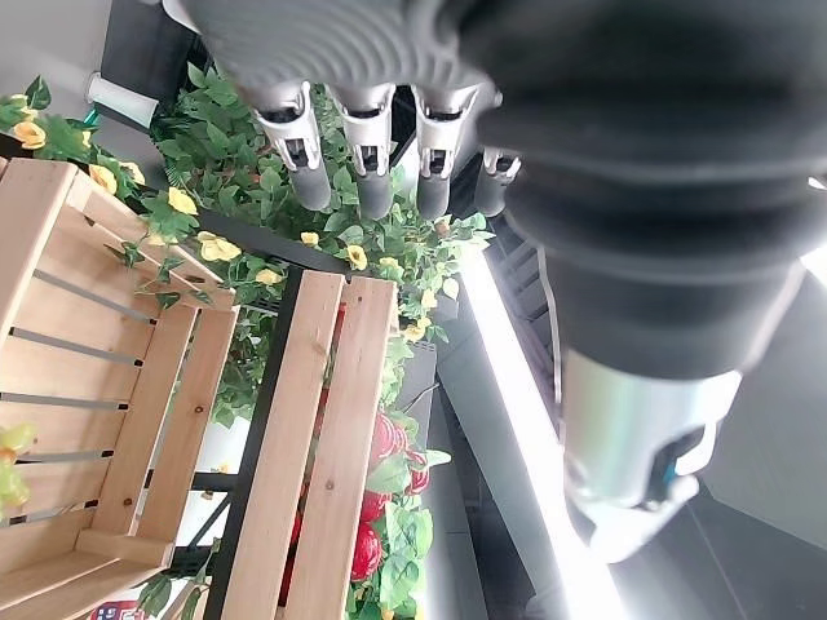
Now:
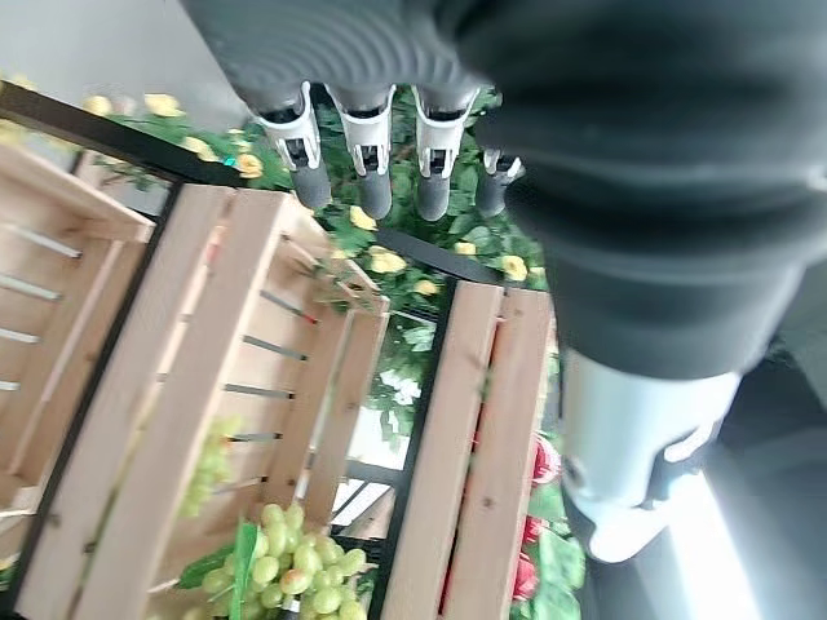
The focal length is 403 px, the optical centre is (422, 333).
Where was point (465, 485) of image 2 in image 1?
[309, 471]
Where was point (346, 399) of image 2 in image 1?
[193, 403]
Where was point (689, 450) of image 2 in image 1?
moved
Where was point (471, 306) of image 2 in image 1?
[314, 295]
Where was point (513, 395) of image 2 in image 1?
[355, 378]
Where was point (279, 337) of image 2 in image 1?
[102, 340]
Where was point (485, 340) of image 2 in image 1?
[328, 327]
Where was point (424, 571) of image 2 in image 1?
[265, 566]
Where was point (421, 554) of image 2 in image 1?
[262, 549]
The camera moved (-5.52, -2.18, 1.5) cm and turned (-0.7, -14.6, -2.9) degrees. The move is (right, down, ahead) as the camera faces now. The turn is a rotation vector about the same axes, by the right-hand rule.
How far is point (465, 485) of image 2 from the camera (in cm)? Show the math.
Same point in image 1: (309, 471)
Lens distortion: small
Without the rotation = (309, 471) rotated by (0.7, 14.6, 2.9) degrees = (408, 457)
Parallax in x = 408 - 465 = -57 px
Pixels from centre = 408 - 422 = -14 px
Depth = (focal length * move right - pixels from centre * move ahead) / parallax = (403 * (-5.52) - (-14) * 1.5) / (-57) = (-2224.56 - (-21)) / (-57) = -2203.56 / (-57) = 38.7 cm
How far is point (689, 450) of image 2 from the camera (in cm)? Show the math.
Same point in image 1: it moved, so can't triangulate
Depth by eye: about 8.6 cm
